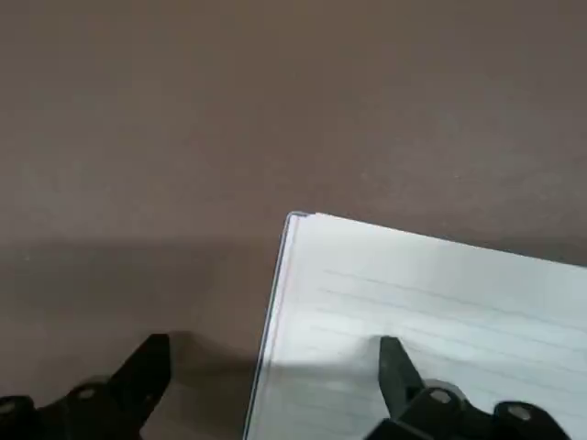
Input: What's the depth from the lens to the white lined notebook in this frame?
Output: 5.5 inches
